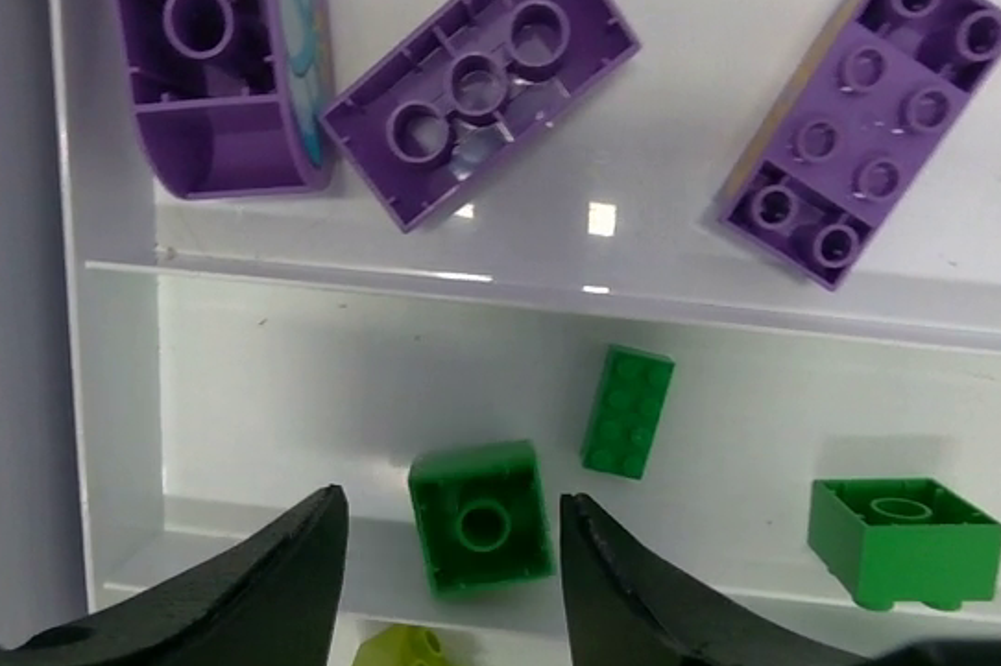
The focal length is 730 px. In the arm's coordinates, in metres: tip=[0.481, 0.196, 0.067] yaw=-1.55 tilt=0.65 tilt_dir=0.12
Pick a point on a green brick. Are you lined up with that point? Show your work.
Green brick: at (898, 541)
Where the gripper would land if lowered vertically: (465, 463)
Gap right in the image ≈ 0.101 m
Gap up in the image ≈ -0.013 m
Image right, in the arm's axes = (cos(yaw), sin(yaw)) = (cos(-1.55), sin(-1.55)) = (0.021, -1.000)
Image up, in the arm's axes = (-sin(yaw), cos(yaw)) = (1.000, 0.021)
Move = gap right × image right + gap up × image up = 0.101 × (0.021, -1.000) + (-0.013) × (1.000, 0.021) = (-0.011, -0.101) m
Goal = tip + move = (0.481, 0.196) + (-0.011, -0.101) = (0.470, 0.095) m
Length of the move = √((-0.011)² + (-0.101)²) = 0.102 m
Lined up (within 0.02 m)? 0.102 ≥ 0.02, so no
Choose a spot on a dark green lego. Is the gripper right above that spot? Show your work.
Dark green lego: at (475, 495)
Where the gripper would land if lowered vertically: (465, 463)
Gap right in the image ≈ 0.003 m
Gap up in the image ≈ -0.008 m
Image right, in the arm's axes = (cos(yaw), sin(yaw)) = (cos(-1.55), sin(-1.55)) = (0.021, -1.000)
Image up, in the arm's axes = (-sin(yaw), cos(yaw)) = (1.000, 0.021)
Move = gap right × image right + gap up × image up = 0.003 × (0.021, -1.000) + (-0.008) × (1.000, 0.021) = (-0.008, -0.003) m
Goal = tip + move = (0.481, 0.196) + (-0.008, -0.003) = (0.473, 0.193) m
Length of the move = √((-0.008)² + (-0.003)²) = 0.009 m
Lined up (within 0.02 m)? 0.009 < 0.02, so yes
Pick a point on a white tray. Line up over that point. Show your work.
White tray: at (233, 395)
Where the gripper would land if lowered vertically: (465, 463)
Gap right in the image ≈ -0.066 m
Gap up in the image ≈ 0.011 m
Image right, in the arm's axes = (cos(yaw), sin(yaw)) = (cos(-1.55), sin(-1.55)) = (0.021, -1.000)
Image up, in the arm's axes = (-sin(yaw), cos(yaw)) = (1.000, 0.021)
Move = gap right × image right + gap up × image up = -0.066 × (0.021, -1.000) + 0.011 × (1.000, 0.021) = (0.010, 0.066) m
Goal = tip + move = (0.481, 0.196) + (0.010, 0.066) = (0.491, 0.262) m
Length of the move = √(0.010² + 0.066²) = 0.067 m
Lined up already (within 0.02 m)? 0.067 ≥ 0.02, so no
